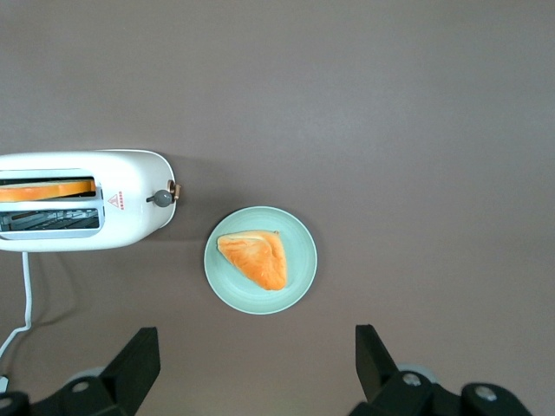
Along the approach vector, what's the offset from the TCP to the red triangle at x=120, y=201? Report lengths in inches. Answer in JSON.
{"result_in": 10.8}
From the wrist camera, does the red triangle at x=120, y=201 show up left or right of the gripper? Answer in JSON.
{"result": "left"}
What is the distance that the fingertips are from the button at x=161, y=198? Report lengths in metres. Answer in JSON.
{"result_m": 0.344}
